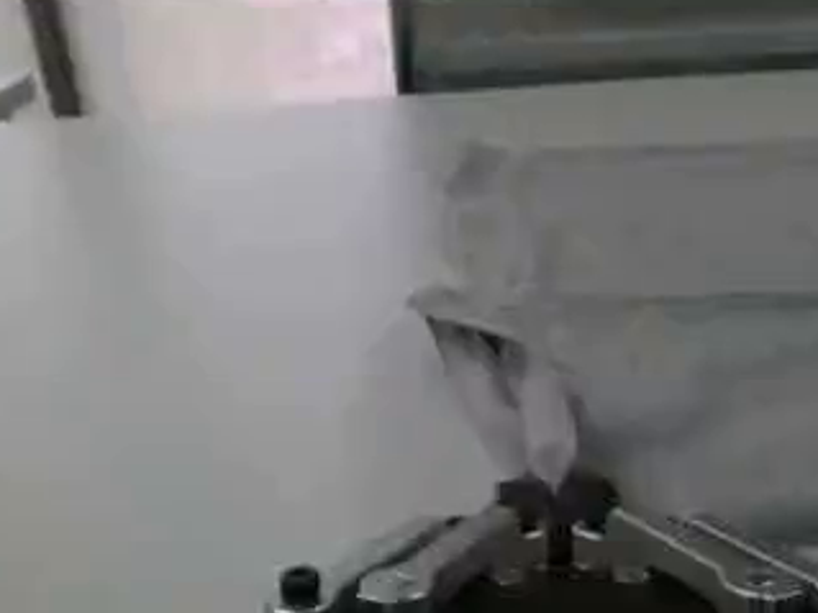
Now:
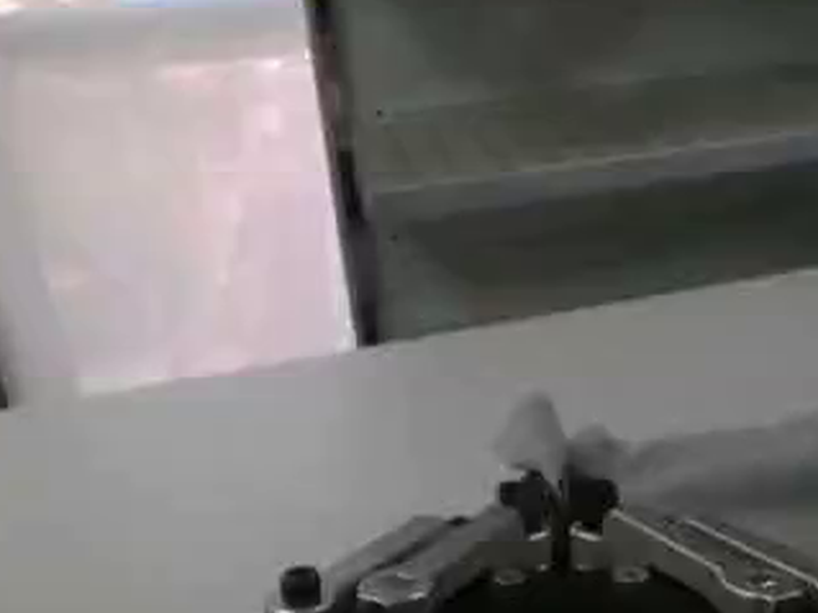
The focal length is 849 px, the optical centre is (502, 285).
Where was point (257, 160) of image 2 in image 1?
[332, 35]
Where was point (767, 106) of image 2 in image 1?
[779, 8]
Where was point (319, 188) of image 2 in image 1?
[383, 64]
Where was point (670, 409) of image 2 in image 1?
[588, 124]
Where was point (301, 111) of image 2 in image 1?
out of view
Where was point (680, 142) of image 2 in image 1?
[691, 28]
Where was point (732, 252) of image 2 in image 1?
hidden
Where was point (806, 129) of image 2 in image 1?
[804, 25]
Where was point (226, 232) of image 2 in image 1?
[301, 97]
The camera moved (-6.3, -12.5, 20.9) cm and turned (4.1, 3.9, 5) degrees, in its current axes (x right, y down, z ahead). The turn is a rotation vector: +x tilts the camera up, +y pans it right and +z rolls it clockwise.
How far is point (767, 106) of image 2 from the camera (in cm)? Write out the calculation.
Match in image 1: (779, 8)
Lens distortion: small
Corrected for the turn = (779, 8) rotated by (-4.1, -3.9, -5) degrees = (690, 59)
Disparity in x = 690 - 767 = -77 px
Pixels from centre = 690 - 502 = 188 px
Depth = (focal length · move right - pixels from centre · move ahead) / disparity = (849 · (-6.3) - 188 · 20.9) / (-77) = (-5348.7 - 3929.2) / (-77) = -9277.9 / (-77) = 120.5 cm
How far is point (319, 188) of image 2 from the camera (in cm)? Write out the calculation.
Match in image 1: (383, 64)
Lens distortion: small
Corrected for the turn = (383, 64) rotated by (-4.1, -3.9, -5) degrees = (310, 139)
Disparity in y = 139 - 188 = -49 px
Pixels from centre = 139 - 285 = -146 px
Depth = (focal length · move down - pixels from centre · move ahead) / disparity = (849 · (-12.5) - (-146) · 20.9) / (-49) = (-10612.5 - (-3051.4)) / (-49) = -7561.1 / (-49) = 154.3 cm
